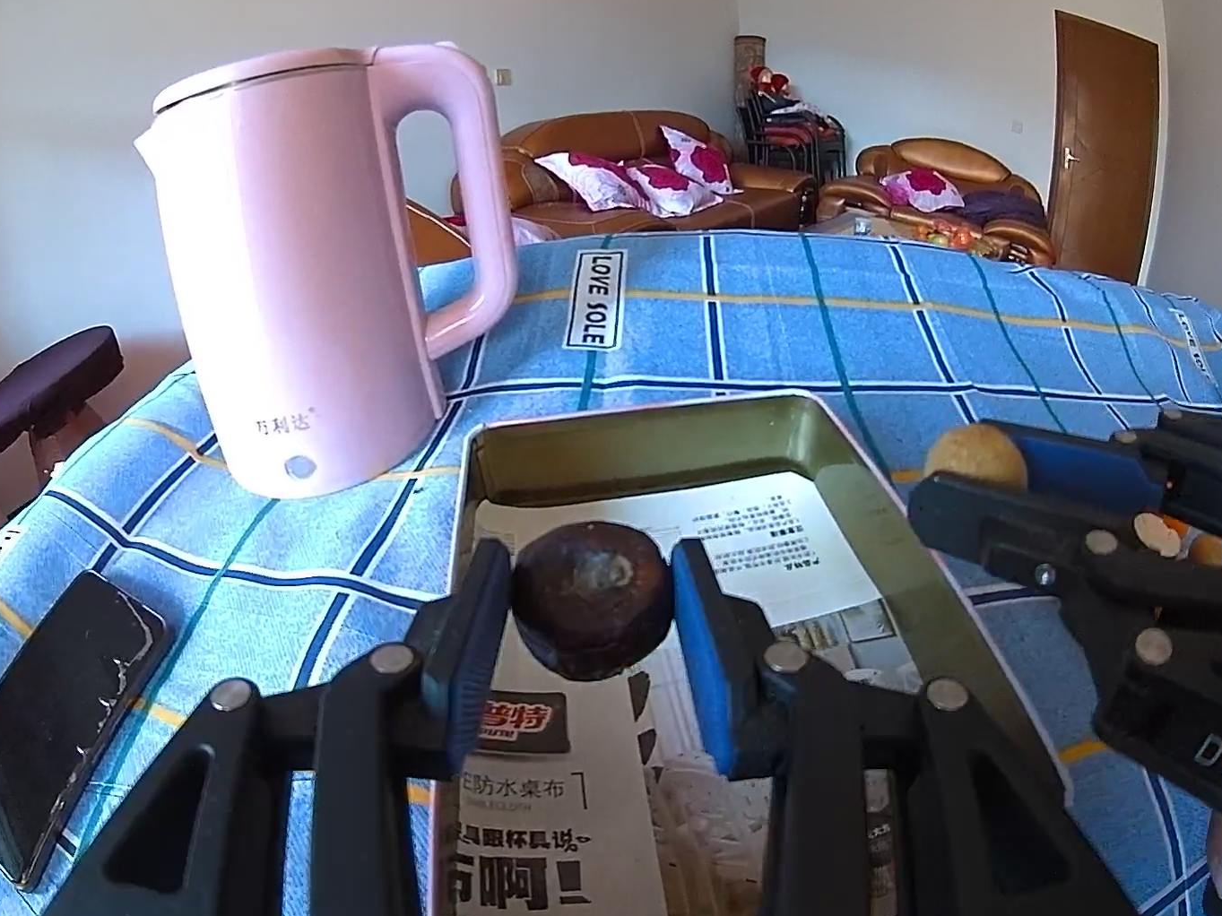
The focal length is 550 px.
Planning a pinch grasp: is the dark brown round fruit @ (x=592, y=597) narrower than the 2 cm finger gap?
No
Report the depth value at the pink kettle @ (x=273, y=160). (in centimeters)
18.7 cm
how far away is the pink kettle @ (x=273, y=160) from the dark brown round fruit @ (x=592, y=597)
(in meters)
0.214 m
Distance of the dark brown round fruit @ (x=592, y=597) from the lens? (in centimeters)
10.8 cm
